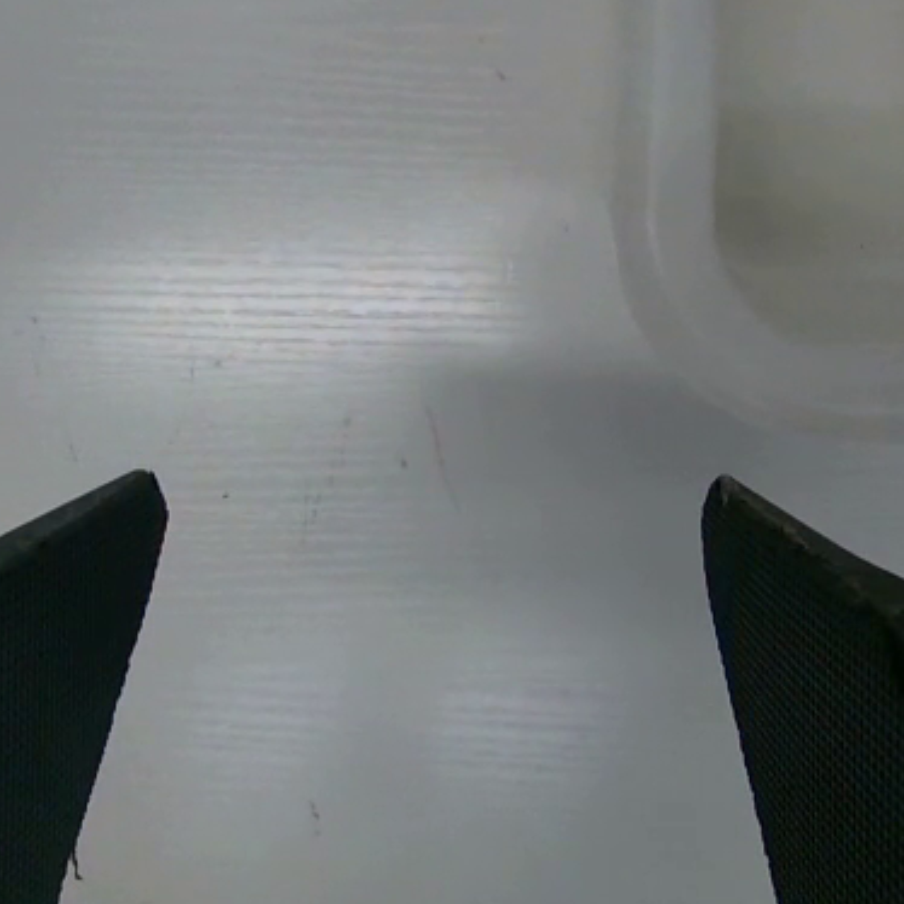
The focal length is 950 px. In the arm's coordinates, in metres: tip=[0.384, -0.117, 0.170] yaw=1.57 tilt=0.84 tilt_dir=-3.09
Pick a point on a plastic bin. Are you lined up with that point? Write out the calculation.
Plastic bin: at (854, 255)
Spot straight below the gripper: (473, 418)
Offset right in the image ≈ 0.118 m
Offset up in the image ≈ 0.053 m
Image right, in the arm's axes = (cos(yaw), sin(yaw)) = (cos(1.57), sin(1.57)) = (0.001, 1.000)
Image up, in the arm's axes = (-sin(yaw), cos(yaw)) = (-1.000, 0.001)
Move = offset right × image right + offset up × image up = 0.118 × (0.001, 1.000) + 0.053 × (-1.000, 0.001) = (-0.053, 0.118) m
Target = tip + move = (0.384, -0.117) + (-0.053, 0.118) = (0.331, 0.001) m
Distance to move = √((-0.053)² + 0.118²) = 0.129 m
Lined up (within 0.02 m)? 0.129 ≥ 0.02, so no
